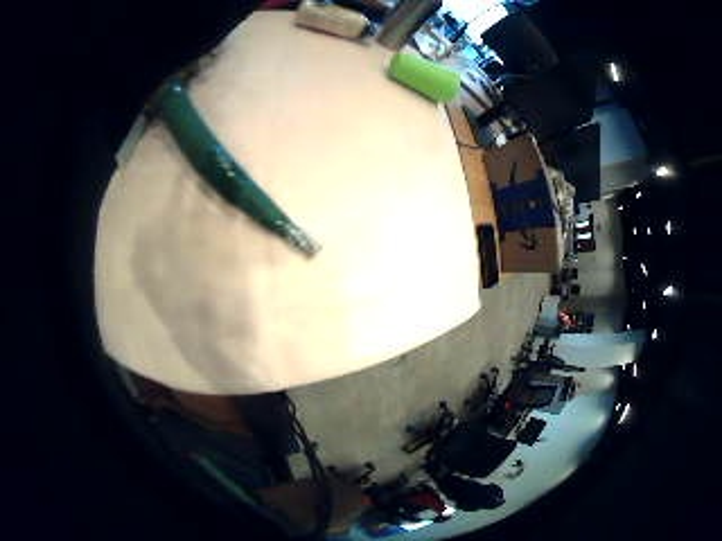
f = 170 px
Q: Tell me the distance from the camera to the surface at (x=231, y=167).
A: 10.9 cm
